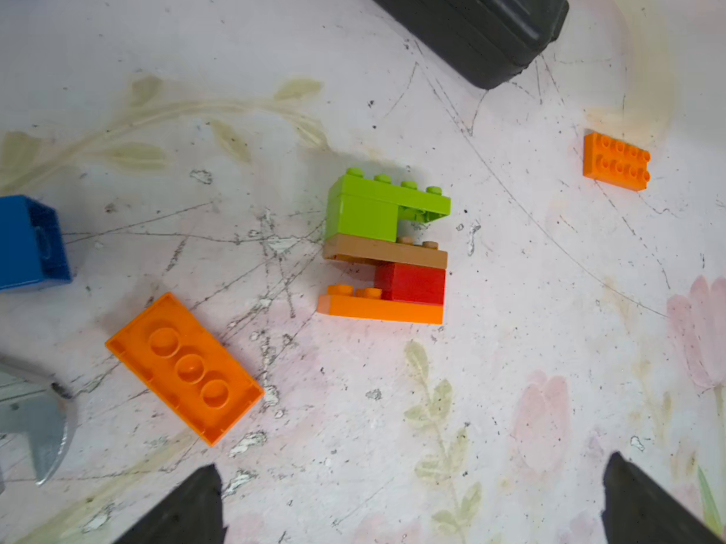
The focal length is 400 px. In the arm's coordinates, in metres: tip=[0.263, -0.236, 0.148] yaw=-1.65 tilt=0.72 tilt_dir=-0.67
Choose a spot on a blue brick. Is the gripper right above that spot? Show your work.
Blue brick: pixel (11, 243)
Spot straight below the gripper: (307, 389)
Gap right in the picture ≈ -0.114 m
Gap up in the picture ≈ 0.063 m
Picture right, in the arm's axes = (cos(yaw), sin(yaw)) = (cos(-1.65), sin(-1.65)) = (-0.079, -0.997)
Picture up, in the arm's axes = (-sin(yaw), cos(yaw)) = (0.997, -0.079)
Move = gap right × picture right + gap up × picture up = -0.114 × (-0.079, -0.997) + 0.063 × (0.997, -0.079) = (0.072, 0.109) m
Target = tip + move = (0.263, -0.236) + (0.072, 0.109) = (0.335, -0.127) m
Distance to move = √(0.072² + 0.109²) = 0.131 m
Lined up (within 0.02 m)? 0.131 ≥ 0.02, so no
